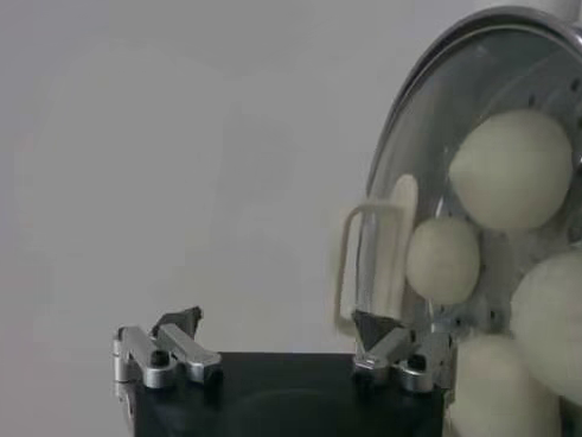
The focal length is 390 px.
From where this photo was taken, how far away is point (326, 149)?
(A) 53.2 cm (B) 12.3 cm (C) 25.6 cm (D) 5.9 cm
(A)
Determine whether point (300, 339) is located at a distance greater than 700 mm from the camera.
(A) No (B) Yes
(A)
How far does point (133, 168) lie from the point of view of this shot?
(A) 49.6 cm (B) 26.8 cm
(A)
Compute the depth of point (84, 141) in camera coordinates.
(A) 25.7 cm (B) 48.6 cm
(B)
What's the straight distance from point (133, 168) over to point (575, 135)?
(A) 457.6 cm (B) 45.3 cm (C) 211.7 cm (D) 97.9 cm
(B)
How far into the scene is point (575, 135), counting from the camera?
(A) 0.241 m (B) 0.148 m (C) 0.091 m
(A)
